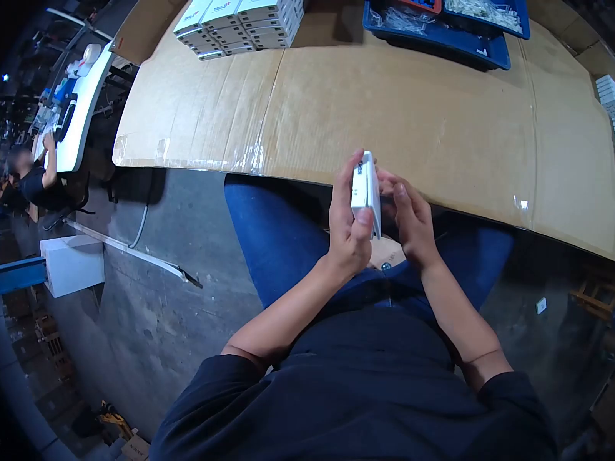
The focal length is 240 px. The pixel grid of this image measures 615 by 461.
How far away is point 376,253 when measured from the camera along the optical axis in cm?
56.7

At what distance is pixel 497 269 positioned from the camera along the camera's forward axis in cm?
41.2

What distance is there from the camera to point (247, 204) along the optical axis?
532 millimetres

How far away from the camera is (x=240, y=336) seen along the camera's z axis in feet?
1.204

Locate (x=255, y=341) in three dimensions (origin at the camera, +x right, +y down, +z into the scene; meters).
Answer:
(-0.088, 0.180, 0.351)

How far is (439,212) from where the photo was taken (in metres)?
0.638

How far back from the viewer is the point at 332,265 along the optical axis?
33.1 centimetres

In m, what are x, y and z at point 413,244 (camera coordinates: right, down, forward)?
(0.153, 0.020, 0.317)

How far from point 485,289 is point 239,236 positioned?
59.3 cm

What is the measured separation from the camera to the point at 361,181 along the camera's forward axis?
0.865ft

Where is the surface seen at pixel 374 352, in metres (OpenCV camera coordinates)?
(0.093, 0.175, 0.298)

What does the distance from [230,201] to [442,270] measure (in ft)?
1.627

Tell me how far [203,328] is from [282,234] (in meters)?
1.277

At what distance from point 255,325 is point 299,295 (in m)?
0.096

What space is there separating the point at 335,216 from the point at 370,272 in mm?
239

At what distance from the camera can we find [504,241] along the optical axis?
0.399m

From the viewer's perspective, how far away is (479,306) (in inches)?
16.41

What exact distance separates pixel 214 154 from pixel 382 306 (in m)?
0.462
